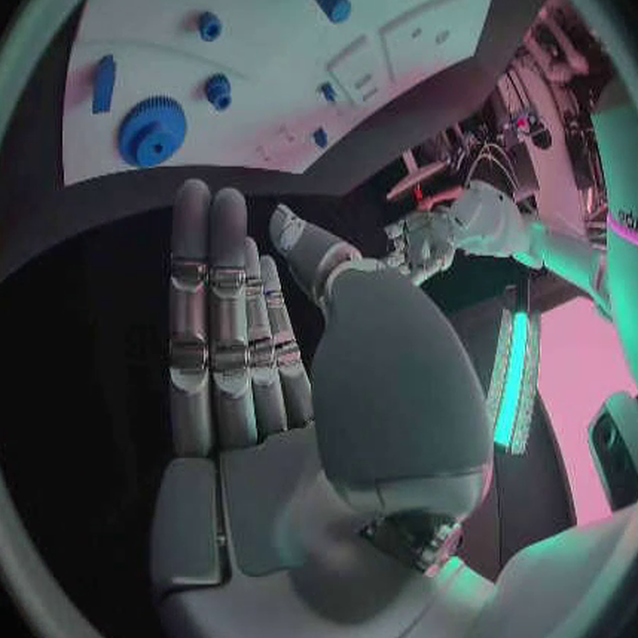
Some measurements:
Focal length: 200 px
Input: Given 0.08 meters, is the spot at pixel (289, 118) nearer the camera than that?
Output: No
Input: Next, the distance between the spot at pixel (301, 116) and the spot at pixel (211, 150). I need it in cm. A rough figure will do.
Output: 12 centimeters
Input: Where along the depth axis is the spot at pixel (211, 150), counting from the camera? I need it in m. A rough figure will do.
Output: 0.18 meters
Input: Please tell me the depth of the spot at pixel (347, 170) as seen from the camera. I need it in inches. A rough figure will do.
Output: 20 inches
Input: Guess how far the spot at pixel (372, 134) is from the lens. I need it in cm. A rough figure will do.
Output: 35 centimeters
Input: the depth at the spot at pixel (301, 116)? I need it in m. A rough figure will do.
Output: 0.21 meters
